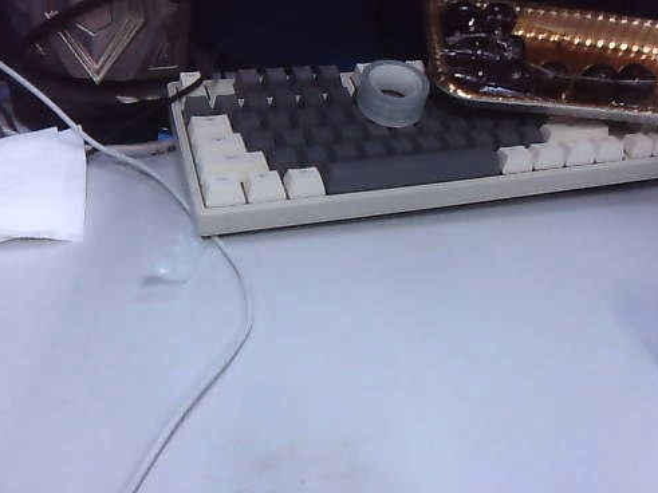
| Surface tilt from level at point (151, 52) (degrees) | 70 |
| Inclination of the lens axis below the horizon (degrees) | 37 |
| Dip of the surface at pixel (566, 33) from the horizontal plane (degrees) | 44 |
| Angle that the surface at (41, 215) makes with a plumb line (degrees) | 81 |
